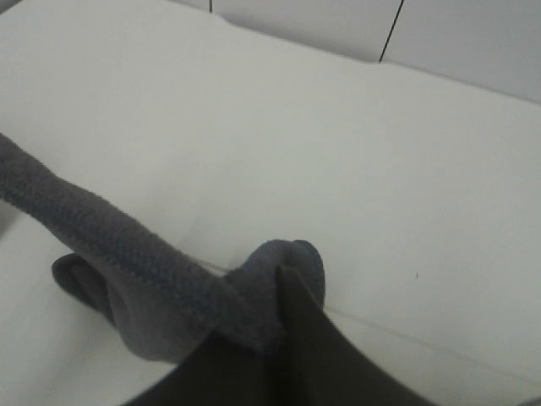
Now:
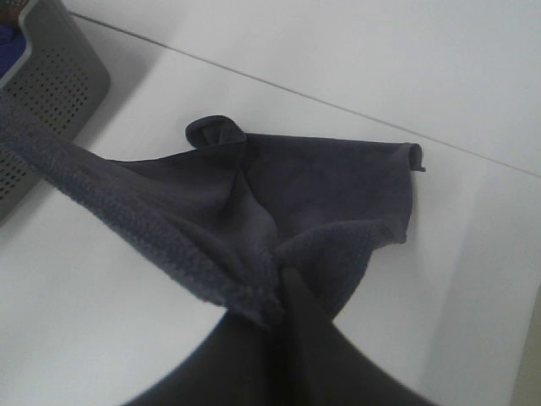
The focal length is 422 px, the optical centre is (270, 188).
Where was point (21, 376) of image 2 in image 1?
out of view
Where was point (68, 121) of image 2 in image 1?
out of view
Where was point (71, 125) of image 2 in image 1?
out of view
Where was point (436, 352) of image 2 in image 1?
out of view
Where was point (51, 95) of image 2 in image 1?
out of view
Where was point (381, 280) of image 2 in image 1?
out of view
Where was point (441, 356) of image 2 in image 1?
out of view
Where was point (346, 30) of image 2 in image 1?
[226, 200]
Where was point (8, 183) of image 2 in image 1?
out of view
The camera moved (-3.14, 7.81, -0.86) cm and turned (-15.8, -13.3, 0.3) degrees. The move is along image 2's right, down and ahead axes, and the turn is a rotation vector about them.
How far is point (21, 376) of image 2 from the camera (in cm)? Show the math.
In image 1: out of view, so can't triangulate
Depth ≈ 50.5 cm
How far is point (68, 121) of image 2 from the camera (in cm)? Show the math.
In image 1: out of view, so can't triangulate
Depth ≈ 57.2 cm
